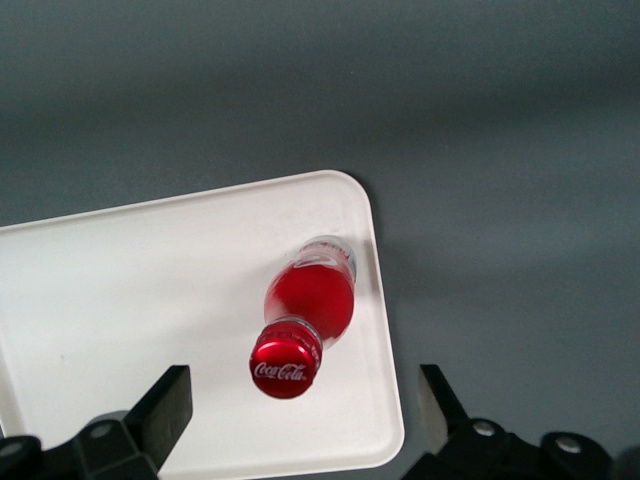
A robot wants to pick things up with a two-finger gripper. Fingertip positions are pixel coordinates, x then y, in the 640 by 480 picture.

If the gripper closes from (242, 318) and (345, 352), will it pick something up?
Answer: Yes

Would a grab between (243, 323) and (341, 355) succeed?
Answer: Yes

